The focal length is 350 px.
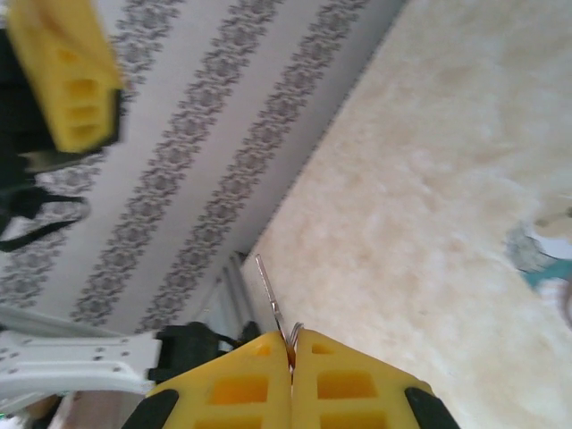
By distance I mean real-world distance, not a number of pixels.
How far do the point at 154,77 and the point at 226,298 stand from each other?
42.2 centimetres

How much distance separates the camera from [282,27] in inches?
24.31

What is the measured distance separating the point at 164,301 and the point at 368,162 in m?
0.528

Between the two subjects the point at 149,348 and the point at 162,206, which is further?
the point at 162,206

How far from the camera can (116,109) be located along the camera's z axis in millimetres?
141

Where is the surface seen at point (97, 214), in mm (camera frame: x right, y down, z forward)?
(-346, -6, 643)

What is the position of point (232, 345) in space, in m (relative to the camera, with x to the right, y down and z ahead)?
(-0.076, 0.181, 0.498)

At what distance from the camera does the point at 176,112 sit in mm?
620

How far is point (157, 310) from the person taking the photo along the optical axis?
76.0 cm

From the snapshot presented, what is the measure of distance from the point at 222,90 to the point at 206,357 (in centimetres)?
44.8

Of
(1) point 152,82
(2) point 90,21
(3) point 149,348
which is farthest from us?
(1) point 152,82

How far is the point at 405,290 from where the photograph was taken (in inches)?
13.96

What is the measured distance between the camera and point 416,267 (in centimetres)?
35.5

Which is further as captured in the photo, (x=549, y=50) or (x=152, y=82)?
(x=152, y=82)

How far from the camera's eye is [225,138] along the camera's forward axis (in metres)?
0.664

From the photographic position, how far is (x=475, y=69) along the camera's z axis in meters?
0.398

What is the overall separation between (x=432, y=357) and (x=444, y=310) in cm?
4.2
